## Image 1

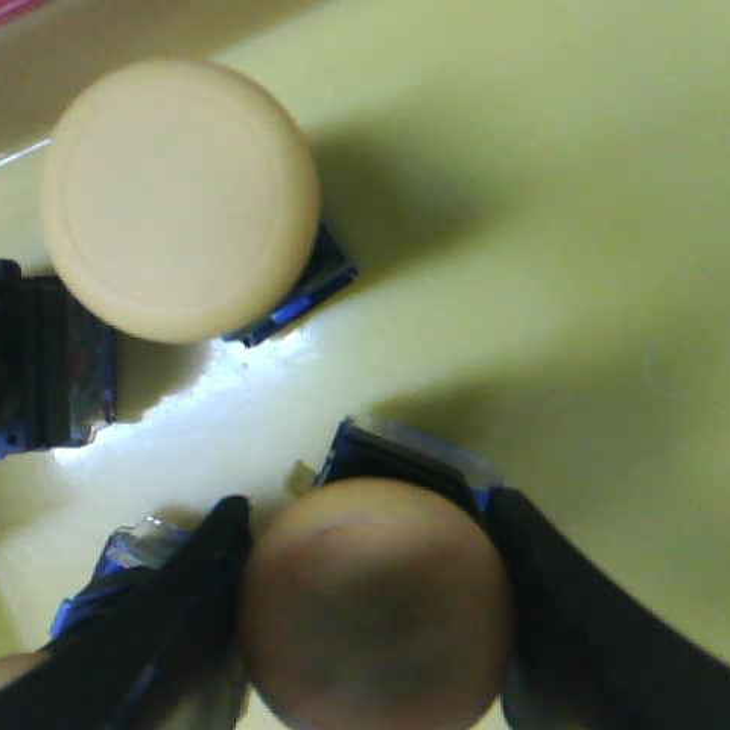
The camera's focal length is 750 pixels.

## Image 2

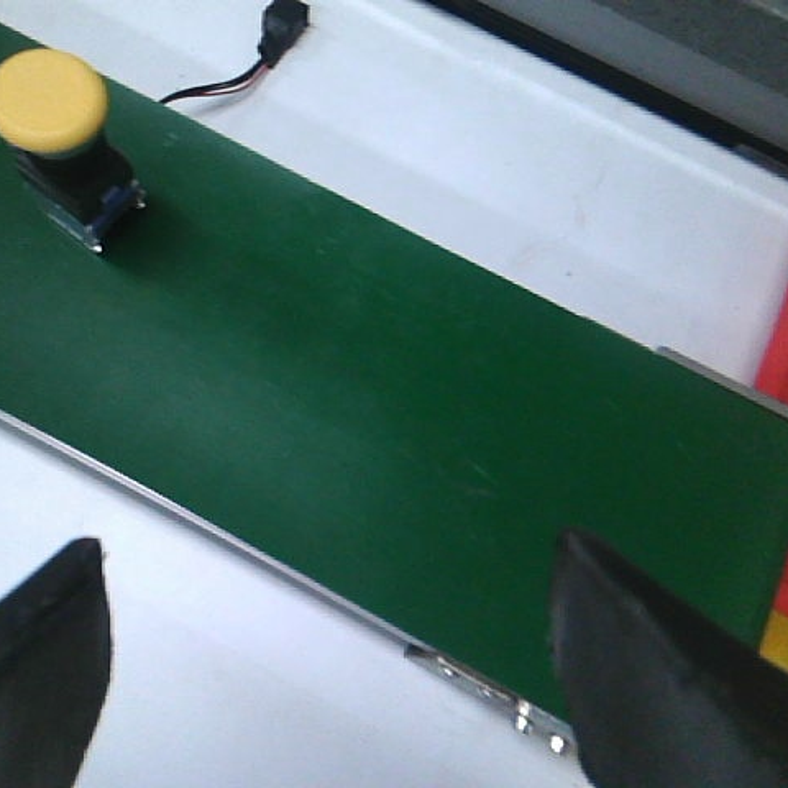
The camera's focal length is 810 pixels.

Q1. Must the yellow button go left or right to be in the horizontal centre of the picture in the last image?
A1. right

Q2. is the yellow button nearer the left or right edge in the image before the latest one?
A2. left

